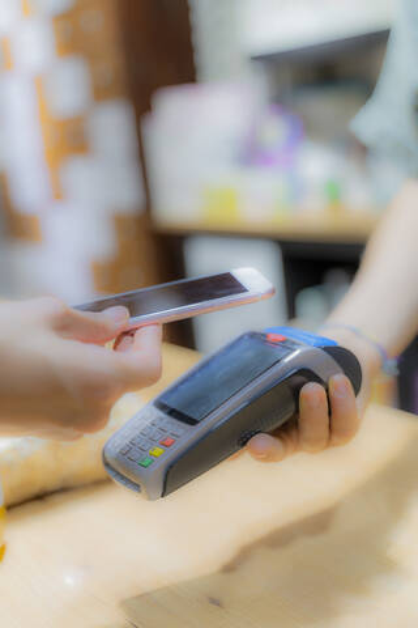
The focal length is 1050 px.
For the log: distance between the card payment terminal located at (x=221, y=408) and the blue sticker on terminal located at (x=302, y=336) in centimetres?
They're about 8.3 centimeters apart.
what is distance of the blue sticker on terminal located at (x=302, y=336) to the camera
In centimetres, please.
I'd say 67.0 centimeters.
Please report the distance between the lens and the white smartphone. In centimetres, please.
62.3 centimeters, roughly.
